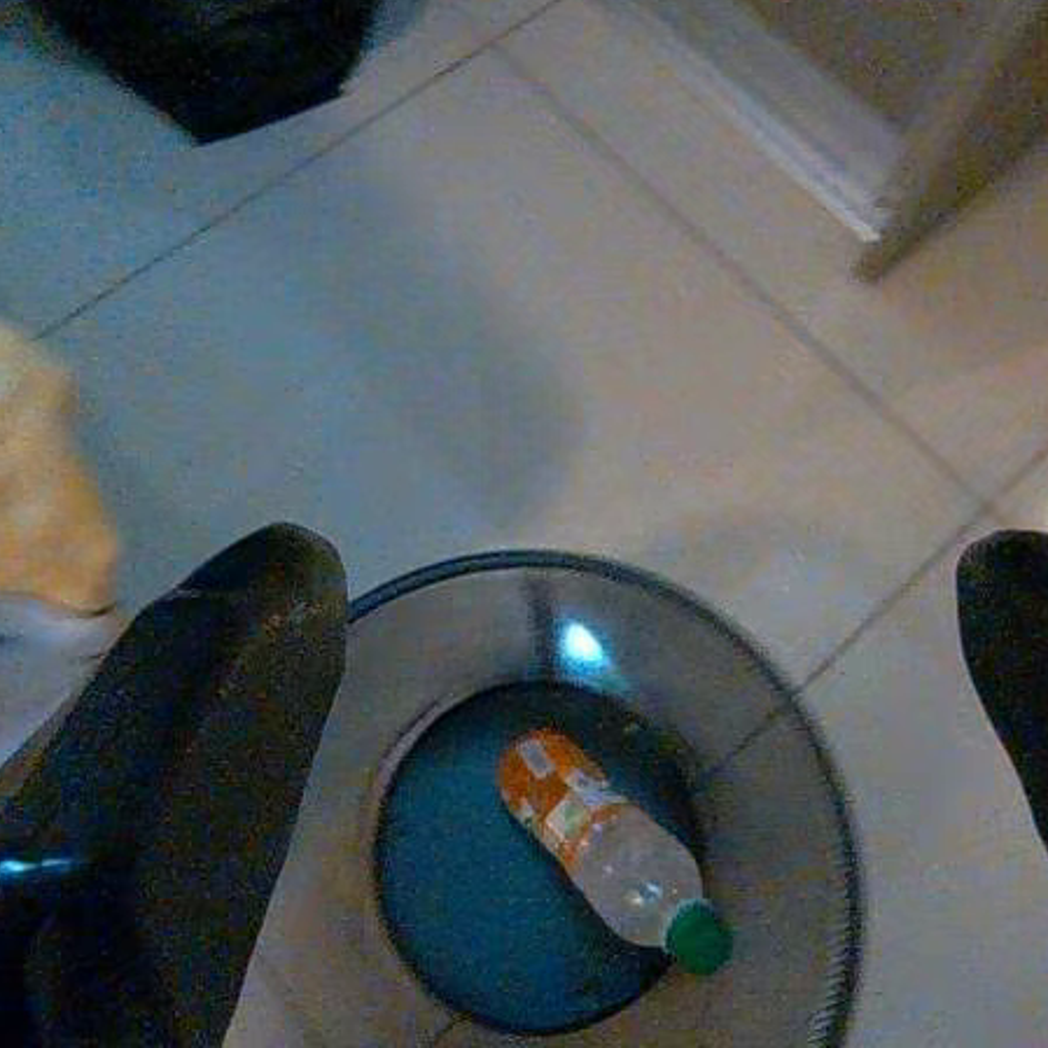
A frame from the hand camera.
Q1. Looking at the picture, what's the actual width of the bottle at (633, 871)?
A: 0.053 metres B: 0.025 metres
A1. A

